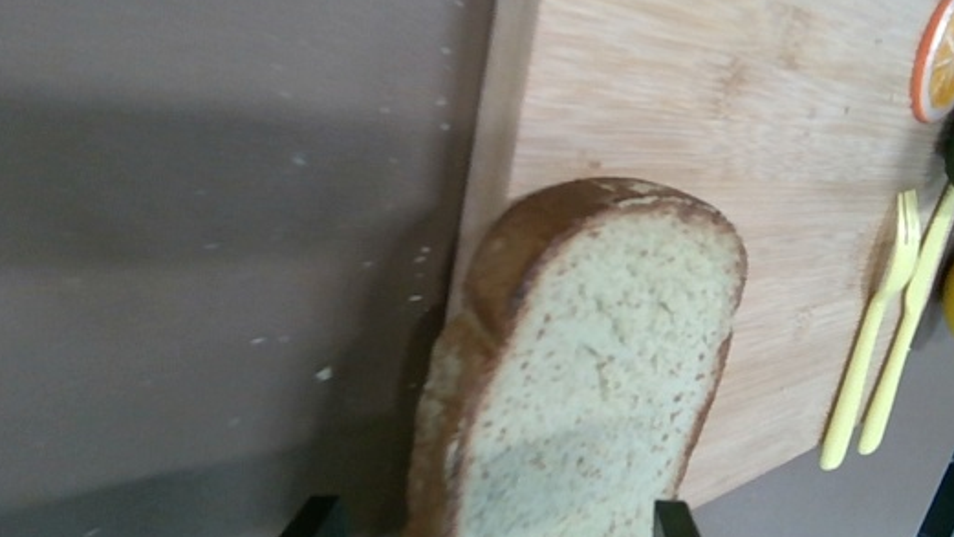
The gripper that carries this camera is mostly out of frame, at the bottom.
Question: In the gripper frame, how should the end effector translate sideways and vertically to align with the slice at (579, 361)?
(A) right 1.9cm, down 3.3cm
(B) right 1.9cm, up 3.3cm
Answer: (B) right 1.9cm, up 3.3cm

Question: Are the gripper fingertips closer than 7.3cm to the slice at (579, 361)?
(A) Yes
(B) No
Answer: (A) Yes

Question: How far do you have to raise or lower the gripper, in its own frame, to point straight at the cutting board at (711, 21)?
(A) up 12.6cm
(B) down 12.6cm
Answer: (A) up 12.6cm

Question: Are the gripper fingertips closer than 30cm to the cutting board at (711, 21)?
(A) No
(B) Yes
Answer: (B) Yes

